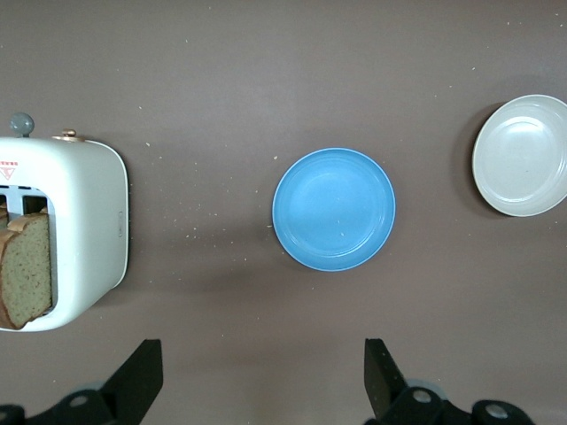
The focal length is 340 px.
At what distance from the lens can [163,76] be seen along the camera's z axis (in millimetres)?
509

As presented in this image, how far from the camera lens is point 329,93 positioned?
0.536m

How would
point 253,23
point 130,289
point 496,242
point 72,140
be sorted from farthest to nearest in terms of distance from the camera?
point 496,242 → point 130,289 → point 253,23 → point 72,140

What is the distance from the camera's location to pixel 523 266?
2.025 ft

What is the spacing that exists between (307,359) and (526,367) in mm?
427

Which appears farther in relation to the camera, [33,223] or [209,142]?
[209,142]

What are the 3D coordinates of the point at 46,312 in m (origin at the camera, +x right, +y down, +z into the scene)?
(-0.277, 0.111, 0.392)

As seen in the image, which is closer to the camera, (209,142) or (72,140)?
(72,140)

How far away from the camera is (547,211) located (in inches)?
23.75

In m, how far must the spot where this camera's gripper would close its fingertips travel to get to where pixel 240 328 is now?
0.449

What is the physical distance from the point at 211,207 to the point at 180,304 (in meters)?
0.172

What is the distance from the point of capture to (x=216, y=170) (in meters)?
0.540

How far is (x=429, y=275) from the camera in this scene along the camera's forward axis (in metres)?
0.603

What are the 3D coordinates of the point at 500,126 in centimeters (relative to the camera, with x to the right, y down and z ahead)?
(35.0, -14.8, 55.8)

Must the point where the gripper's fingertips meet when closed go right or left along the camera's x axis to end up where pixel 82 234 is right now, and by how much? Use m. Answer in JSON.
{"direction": "left", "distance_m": 0.224}

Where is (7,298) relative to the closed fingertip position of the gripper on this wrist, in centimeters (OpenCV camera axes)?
(-25.3, 1.6, 15.7)

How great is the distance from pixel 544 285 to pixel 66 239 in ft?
2.527

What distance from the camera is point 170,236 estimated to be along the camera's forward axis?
1.806ft

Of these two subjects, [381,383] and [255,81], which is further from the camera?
[255,81]

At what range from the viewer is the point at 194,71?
0.512 meters

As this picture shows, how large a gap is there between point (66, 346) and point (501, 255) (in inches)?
30.21

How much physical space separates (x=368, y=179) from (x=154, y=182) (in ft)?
1.107

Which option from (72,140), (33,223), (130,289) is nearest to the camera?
(33,223)

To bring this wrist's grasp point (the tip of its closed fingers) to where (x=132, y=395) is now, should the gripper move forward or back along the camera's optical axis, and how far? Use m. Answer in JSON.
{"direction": "back", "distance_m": 0.043}

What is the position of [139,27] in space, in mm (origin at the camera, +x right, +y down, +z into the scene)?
(-214, -276, 496)

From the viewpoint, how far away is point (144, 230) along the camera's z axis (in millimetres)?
545

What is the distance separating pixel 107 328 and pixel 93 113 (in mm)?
344
